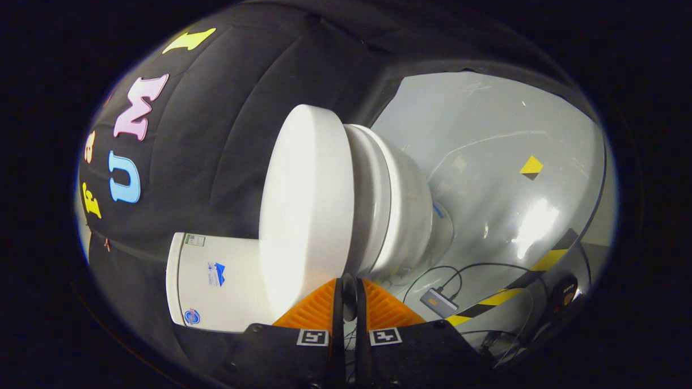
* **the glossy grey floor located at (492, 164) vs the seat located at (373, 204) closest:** The seat.
